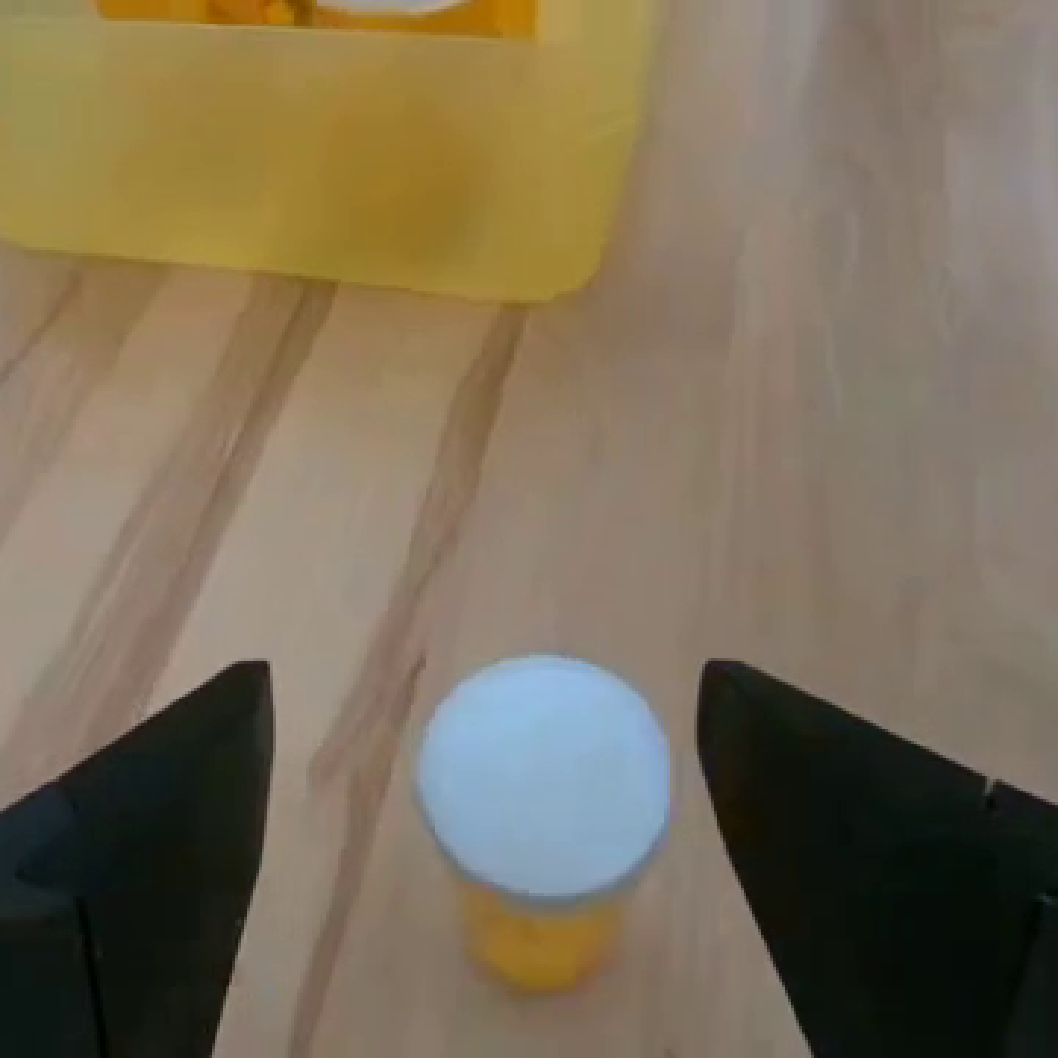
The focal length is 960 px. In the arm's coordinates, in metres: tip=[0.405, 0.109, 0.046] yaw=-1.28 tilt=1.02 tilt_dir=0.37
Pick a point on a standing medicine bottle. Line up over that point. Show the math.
Standing medicine bottle: pixel (542, 800)
Going straight down, the gripper lands at: (484, 695)
Error right in the image ≈ 0.006 m
Error up in the image ≈ -0.016 m
Image right, in the arm's axes = (cos(yaw), sin(yaw)) = (cos(-1.28), sin(-1.28)) = (0.287, -0.958)
Image up, in the arm's axes = (-sin(yaw), cos(yaw)) = (0.958, 0.287)
Move = error right * image right + error up * image up = 0.006 * (0.287, -0.958) + (-0.016) * (0.958, 0.287) = (-0.014, -0.010) m
Target = tip + move = (0.405, 0.109) + (-0.014, -0.010) = (0.391, 0.099) m
Distance to move = sqrt((-0.014)^2 + (-0.010)^2) = 0.017 m
Lined up already (within 0.02 m)? 0.017 < 0.02, so yes
